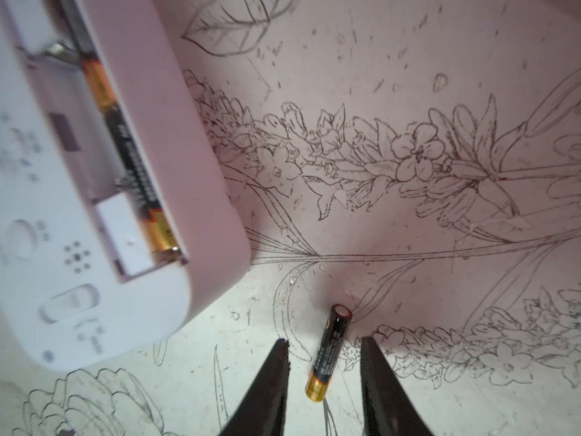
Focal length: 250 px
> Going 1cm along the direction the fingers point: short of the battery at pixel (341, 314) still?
Yes.
